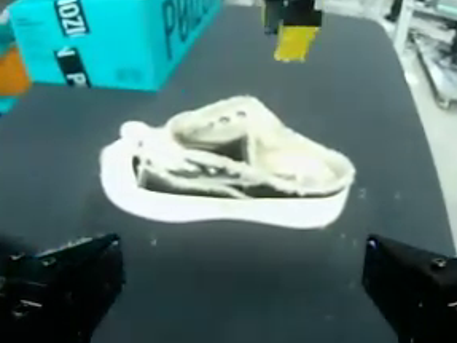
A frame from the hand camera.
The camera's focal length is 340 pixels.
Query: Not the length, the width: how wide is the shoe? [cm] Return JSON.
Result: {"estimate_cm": 12.1}
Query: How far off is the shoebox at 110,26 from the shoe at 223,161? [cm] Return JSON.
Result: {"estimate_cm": 30.8}
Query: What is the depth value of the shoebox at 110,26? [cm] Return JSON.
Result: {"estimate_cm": 45.2}
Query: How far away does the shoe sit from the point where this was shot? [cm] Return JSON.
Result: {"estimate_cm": 26.9}
